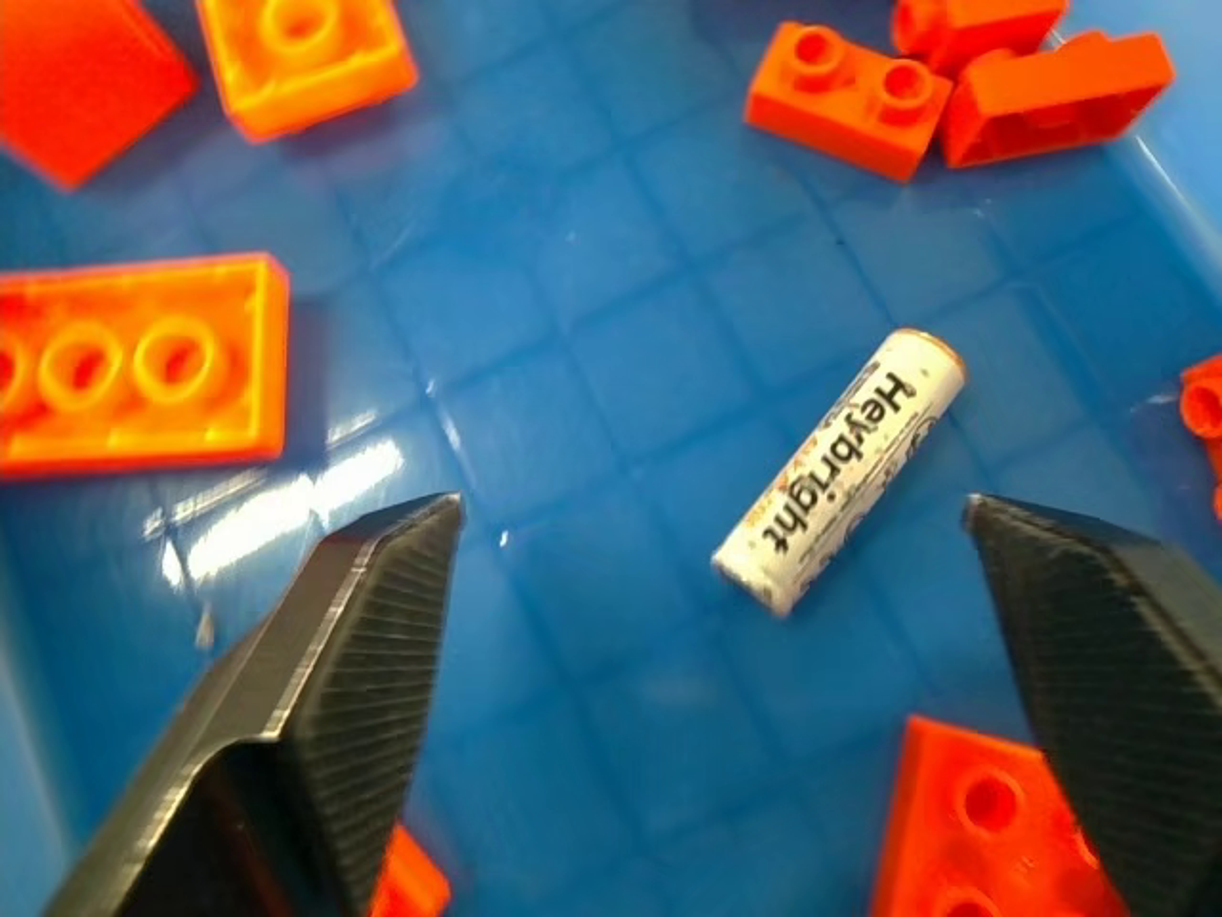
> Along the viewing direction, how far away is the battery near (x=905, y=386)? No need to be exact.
roughly 12 centimetres
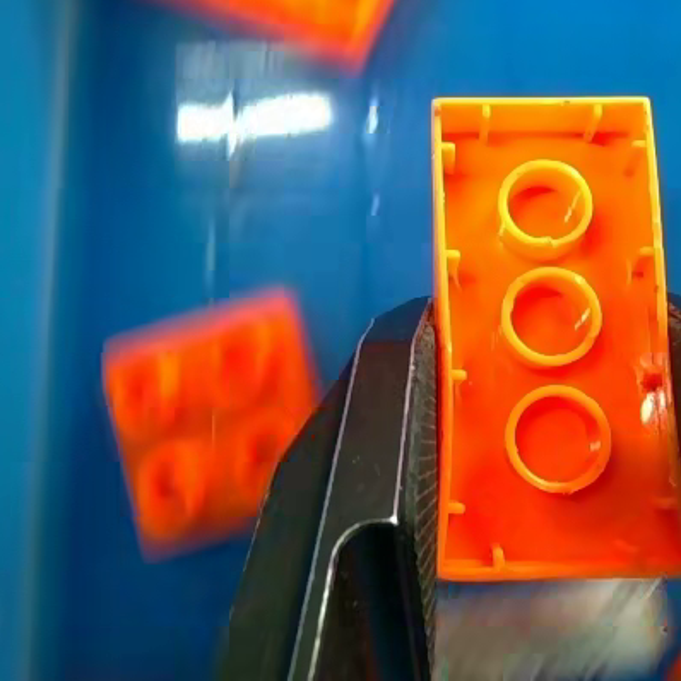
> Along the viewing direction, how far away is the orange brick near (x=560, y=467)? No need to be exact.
roughly 9 centimetres
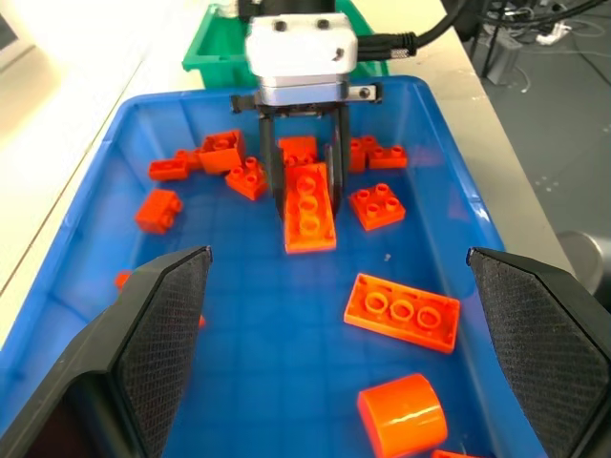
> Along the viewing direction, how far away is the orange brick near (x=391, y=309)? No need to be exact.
roughly 21 centimetres
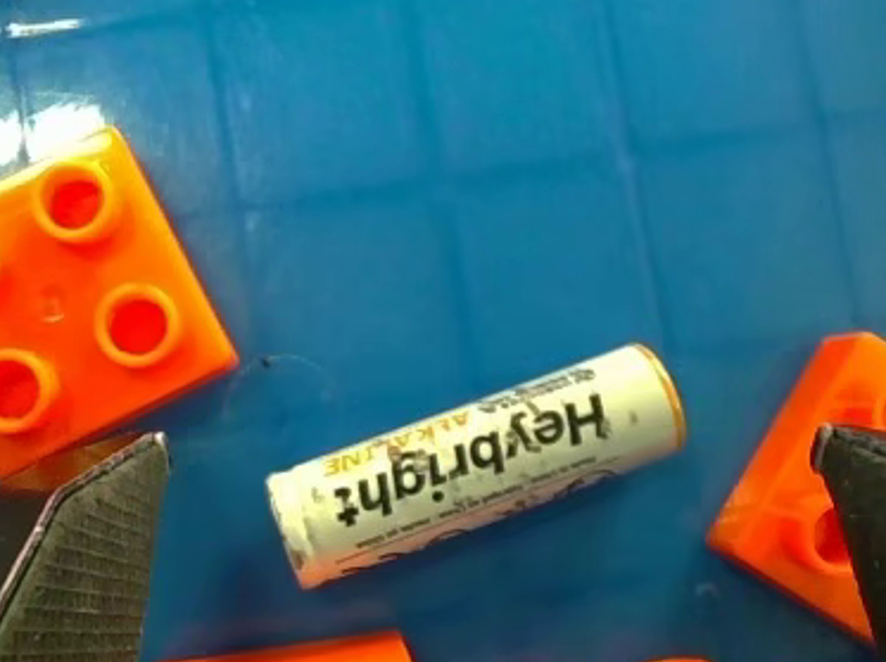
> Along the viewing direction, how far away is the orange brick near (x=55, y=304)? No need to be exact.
roughly 11 centimetres
